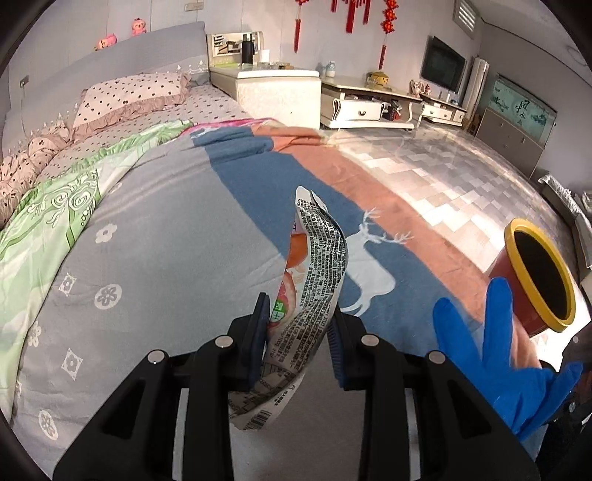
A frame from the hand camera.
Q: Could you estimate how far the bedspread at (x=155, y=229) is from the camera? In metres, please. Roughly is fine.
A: 0.28 m
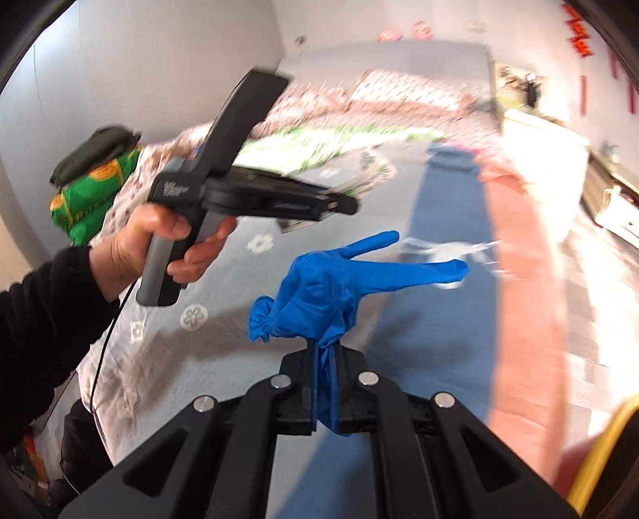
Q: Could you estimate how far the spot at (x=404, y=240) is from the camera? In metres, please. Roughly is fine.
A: 0.33 m
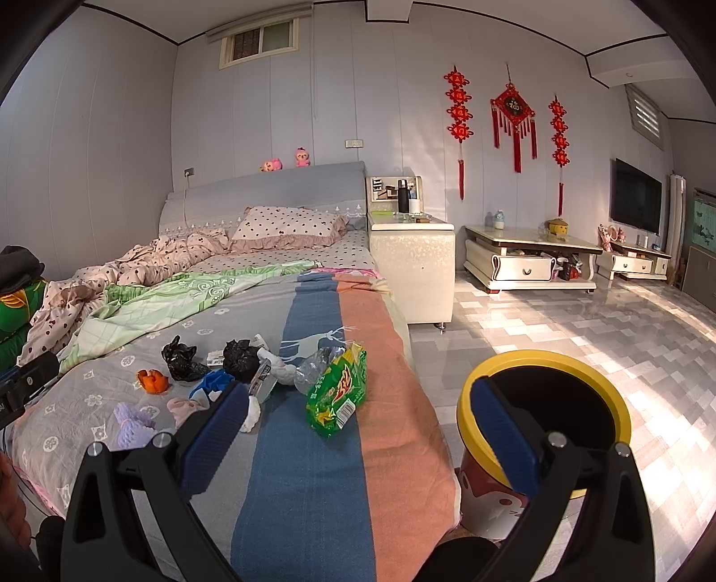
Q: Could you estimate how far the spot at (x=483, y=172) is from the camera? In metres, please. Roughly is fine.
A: 2.23 m
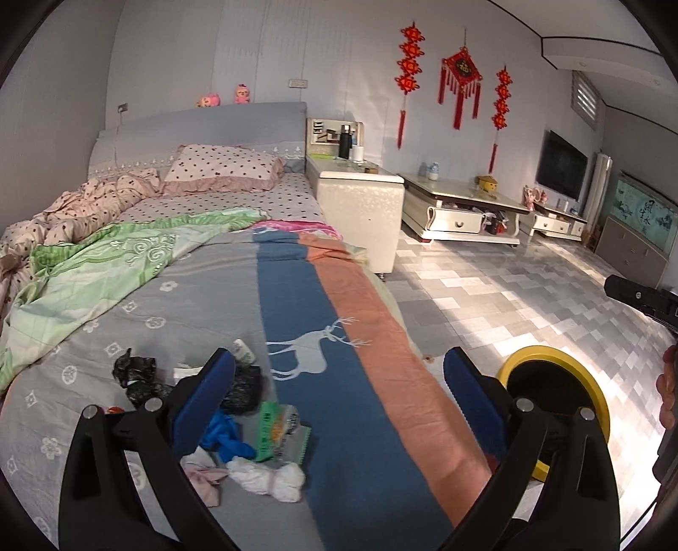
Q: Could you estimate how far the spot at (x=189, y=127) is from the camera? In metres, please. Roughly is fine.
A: 1.55 m
